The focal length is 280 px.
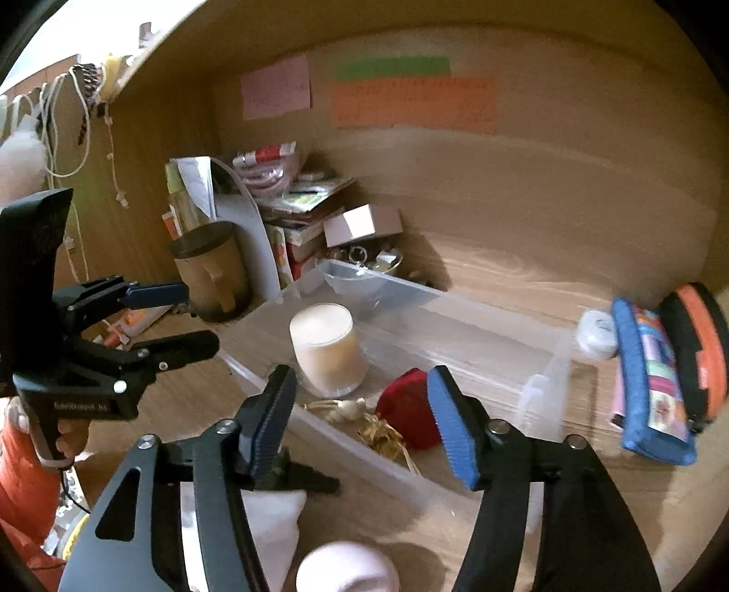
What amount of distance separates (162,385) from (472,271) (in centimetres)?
40.9

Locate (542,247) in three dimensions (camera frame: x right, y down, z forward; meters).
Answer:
(0.212, -0.066, 0.273)

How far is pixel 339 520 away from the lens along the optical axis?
158 millimetres

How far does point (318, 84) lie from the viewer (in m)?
0.289

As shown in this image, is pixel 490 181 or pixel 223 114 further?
pixel 223 114

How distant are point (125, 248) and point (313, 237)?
12.27 inches

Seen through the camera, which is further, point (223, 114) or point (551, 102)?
point (223, 114)

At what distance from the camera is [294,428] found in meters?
0.210

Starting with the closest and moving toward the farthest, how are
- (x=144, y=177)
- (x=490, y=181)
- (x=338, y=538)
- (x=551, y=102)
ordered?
(x=338, y=538) < (x=551, y=102) < (x=490, y=181) < (x=144, y=177)

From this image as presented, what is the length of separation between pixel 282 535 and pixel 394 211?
1.139ft

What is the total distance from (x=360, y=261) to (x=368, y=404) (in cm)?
16.5

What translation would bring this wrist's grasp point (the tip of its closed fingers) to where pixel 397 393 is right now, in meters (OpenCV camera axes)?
(0.031, 0.041, 0.102)

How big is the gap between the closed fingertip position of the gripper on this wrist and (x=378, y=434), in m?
0.089

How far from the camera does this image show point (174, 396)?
0.250 metres

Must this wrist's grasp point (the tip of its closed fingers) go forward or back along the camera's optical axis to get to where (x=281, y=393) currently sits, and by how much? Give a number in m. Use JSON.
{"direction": "back", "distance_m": 0.036}

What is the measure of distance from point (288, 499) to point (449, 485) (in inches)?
4.65

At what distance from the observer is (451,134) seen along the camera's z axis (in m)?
0.259

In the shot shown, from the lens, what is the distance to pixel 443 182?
29.8cm

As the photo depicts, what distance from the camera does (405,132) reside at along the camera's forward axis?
28.4 centimetres

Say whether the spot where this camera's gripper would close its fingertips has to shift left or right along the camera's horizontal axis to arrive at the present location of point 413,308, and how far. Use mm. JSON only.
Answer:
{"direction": "right", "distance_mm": 50}

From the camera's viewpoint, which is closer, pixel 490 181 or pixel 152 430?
pixel 152 430

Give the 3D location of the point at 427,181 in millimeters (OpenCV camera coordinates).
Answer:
(80, -145, 308)

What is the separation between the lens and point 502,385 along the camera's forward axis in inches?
9.37

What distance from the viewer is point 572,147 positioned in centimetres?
19.3

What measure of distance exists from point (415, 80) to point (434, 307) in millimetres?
253

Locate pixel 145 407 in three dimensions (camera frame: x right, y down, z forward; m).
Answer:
(-0.245, 0.119, 0.235)

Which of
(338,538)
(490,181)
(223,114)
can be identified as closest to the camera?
(338,538)
